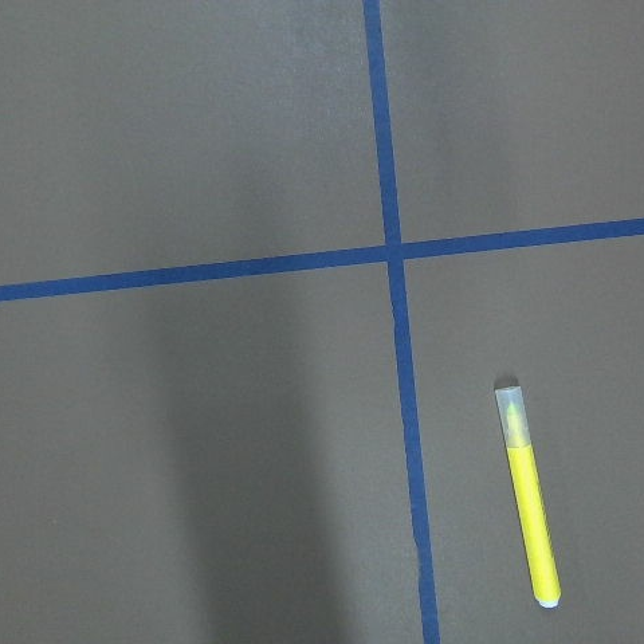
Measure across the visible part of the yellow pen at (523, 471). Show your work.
True size ≈ 13.3 cm
Edge pixels: (507, 388), (550, 607)
Size in the image = √((550 − 507)² + (607 − 388)²) = 223 px
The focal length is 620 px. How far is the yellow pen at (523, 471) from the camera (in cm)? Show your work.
Distance from the camera = focal length × true size / size in the image = 620 × 13.3 / 223 = 37.0 cm
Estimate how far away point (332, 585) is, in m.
0.388
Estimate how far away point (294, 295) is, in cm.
39.0
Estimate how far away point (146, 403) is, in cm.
39.4
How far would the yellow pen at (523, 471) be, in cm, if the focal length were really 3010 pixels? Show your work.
Distance from the camera = focal length × true size / size in the image = 3010 × 13.3 / 223 = 179.5 cm
